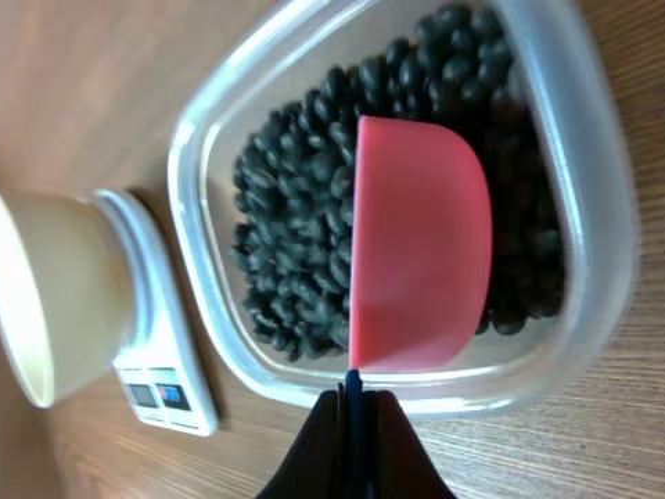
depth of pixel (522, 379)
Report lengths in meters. 0.097 m or so.
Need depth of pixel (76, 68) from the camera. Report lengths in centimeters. Depth: 44.9 cm.
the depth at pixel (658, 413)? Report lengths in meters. Estimated at 0.140 m.
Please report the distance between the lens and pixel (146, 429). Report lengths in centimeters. 51.3 cm or so.
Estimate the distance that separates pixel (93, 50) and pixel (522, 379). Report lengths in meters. They're about 0.456 m apart.
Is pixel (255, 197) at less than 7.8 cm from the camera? nope
